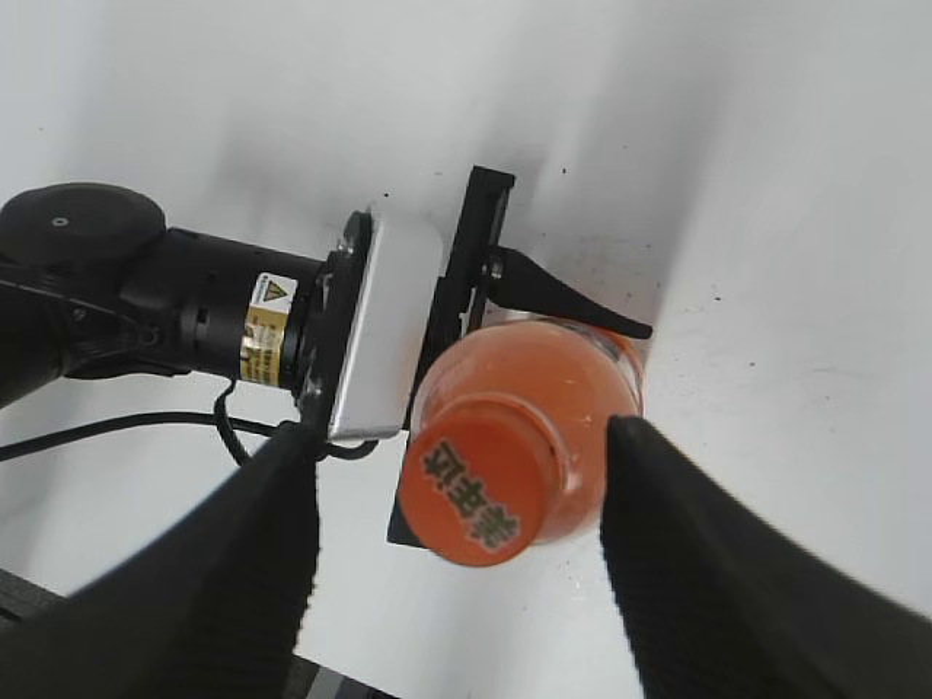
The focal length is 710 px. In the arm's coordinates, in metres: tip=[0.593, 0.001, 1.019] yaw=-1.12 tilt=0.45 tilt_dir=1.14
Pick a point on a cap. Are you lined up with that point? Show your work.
Cap: at (484, 494)
Spot straight below the gripper: (477, 458)
Error right in the image ~ 0.001 m
Error up in the image ~ -0.007 m
Image right, in the arm's axes = (cos(yaw), sin(yaw)) = (cos(-1.12), sin(-1.12)) = (0.436, -0.900)
Image up, in the arm's axes = (-sin(yaw), cos(yaw)) = (0.900, 0.436)
Move = error right * image right + error up * image up = 0.001 * (0.436, -0.900) + (-0.007) * (0.900, 0.436) = (-0.006, -0.004) m
New position = tip + move = (0.593, 0.001) + (-0.006, -0.004) = (0.587, -0.003) m
Length of the move = sqrt((-0.006)**2 + (-0.004)**2) = 0.007 m
Lined up (within 0.02 m)? 0.007 < 0.02, so yes
